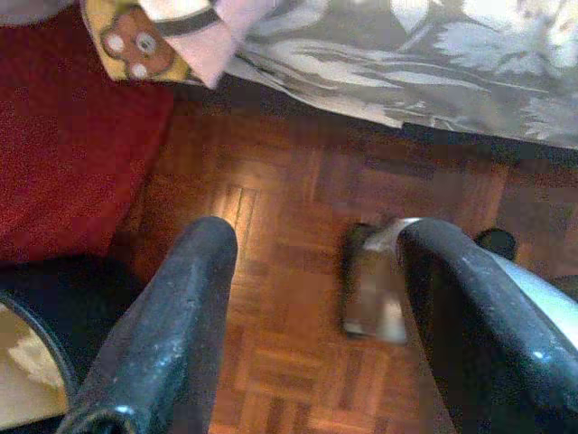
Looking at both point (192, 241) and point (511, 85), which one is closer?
point (192, 241)

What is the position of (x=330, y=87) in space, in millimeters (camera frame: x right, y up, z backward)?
(43, 133, -377)

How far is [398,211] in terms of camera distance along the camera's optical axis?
641mm

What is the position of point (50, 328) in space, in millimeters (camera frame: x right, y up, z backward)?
(-268, -127, -409)

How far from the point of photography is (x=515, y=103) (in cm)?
31.9

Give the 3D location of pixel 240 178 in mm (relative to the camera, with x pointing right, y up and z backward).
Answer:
(-87, 67, -661)

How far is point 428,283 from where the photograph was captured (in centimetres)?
8.4

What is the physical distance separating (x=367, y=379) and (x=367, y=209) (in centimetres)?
31.5

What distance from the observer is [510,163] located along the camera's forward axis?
0.62 meters

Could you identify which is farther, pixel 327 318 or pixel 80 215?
pixel 327 318

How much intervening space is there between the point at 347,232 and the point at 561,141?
34.6 centimetres

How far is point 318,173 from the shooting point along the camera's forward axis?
25.44 inches

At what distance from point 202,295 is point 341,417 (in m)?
0.73

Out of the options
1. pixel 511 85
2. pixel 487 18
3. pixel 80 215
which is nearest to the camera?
pixel 487 18

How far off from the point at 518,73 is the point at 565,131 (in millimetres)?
125

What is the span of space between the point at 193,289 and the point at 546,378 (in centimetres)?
5.7

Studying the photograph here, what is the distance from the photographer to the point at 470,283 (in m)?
0.07

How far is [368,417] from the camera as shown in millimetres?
680

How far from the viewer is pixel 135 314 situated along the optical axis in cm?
6.2

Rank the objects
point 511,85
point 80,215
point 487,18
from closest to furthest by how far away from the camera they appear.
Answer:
point 487,18, point 511,85, point 80,215

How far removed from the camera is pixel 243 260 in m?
0.67

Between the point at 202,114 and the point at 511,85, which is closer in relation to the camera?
the point at 511,85

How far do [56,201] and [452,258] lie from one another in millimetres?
534
